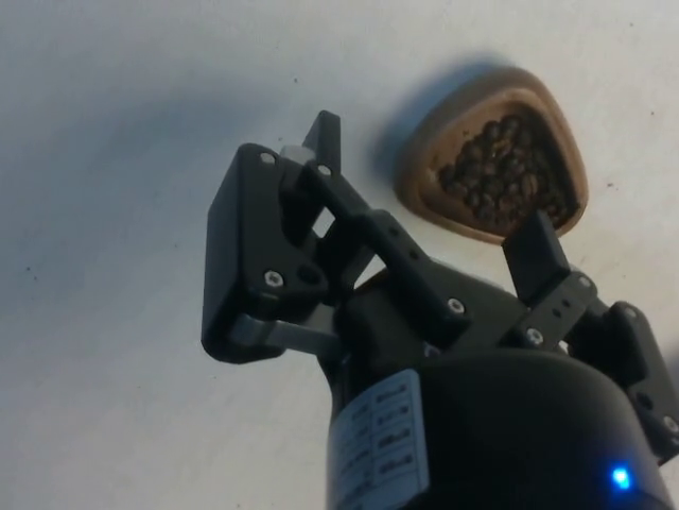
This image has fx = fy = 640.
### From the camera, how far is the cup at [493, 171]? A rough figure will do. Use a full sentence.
The distance between the camera and the cup at [493, 171] comes out to 30 cm.

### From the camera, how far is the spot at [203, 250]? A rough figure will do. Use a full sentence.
The distance between the camera and the spot at [203, 250] comes out to 33 cm.

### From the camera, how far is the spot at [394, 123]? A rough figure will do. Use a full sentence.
The distance between the camera and the spot at [394, 123] comes out to 29 cm.

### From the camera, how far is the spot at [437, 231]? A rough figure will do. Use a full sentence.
The distance between the camera and the spot at [437, 231] comes out to 33 cm.

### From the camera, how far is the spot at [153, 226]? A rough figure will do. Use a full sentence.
The distance between the camera and the spot at [153, 226] comes out to 32 cm.

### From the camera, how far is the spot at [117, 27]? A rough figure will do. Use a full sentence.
The distance between the camera and the spot at [117, 27] comes out to 26 cm.

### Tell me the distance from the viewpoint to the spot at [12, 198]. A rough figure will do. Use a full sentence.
The depth of the spot at [12, 198] is 30 cm.

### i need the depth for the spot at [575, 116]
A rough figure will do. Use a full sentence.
From the viewpoint of this photo, the spot at [575, 116] is 30 cm away.

